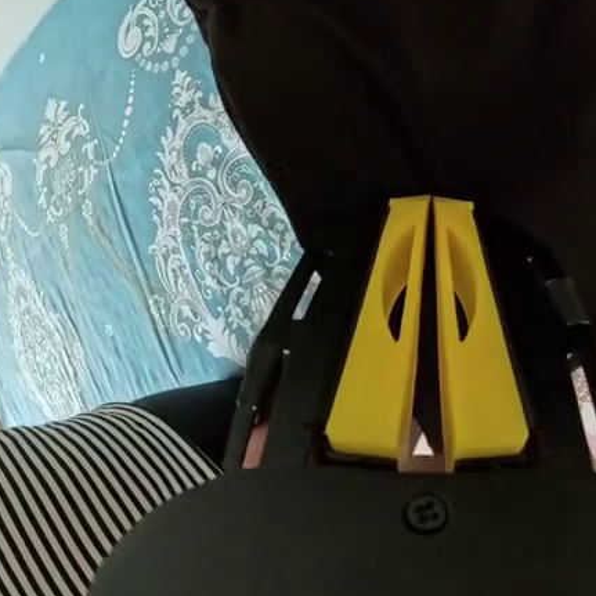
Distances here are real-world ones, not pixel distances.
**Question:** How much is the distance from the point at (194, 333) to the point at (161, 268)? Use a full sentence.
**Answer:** Going straight from the point at (194, 333) to the point at (161, 268) covers 14.7 centimeters.

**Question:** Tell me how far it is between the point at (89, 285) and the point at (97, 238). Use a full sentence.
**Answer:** The segment joining the point at (89, 285) and the point at (97, 238) has a length of 12.6 centimeters.

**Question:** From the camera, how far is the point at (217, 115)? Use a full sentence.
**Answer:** The distance from the camera to the point at (217, 115) is 65.5 centimeters.

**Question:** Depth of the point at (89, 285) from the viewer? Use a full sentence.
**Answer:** The distance from the camera to the point at (89, 285) is 94.4 centimeters.

